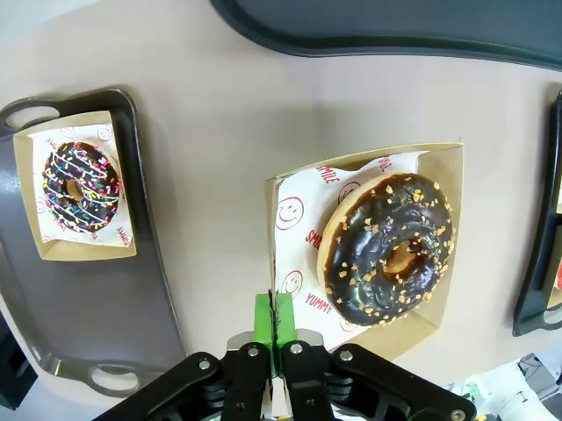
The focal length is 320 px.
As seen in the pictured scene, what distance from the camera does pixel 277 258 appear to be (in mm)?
155

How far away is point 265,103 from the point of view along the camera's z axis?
0.944 ft

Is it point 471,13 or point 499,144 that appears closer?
point 471,13

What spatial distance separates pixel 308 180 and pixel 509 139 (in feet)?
1.04

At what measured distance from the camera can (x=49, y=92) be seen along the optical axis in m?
0.27

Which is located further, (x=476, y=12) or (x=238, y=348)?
(x=476, y=12)

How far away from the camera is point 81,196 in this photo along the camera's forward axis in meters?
0.26

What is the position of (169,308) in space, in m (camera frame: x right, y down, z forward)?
(-0.133, 0.112, 0.354)

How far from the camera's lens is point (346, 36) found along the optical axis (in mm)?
265

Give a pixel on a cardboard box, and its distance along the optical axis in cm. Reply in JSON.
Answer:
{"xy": [430, 320], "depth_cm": 20.8}

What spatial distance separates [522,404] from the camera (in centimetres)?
49.2

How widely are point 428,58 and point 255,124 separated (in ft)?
0.63

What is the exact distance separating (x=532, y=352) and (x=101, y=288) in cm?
75.9

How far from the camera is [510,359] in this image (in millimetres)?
445

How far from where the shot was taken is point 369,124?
298mm

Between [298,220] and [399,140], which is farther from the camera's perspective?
[399,140]

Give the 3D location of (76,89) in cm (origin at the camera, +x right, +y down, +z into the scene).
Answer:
(-21.5, -13.2, 26.9)

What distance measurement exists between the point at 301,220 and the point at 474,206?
28.8cm
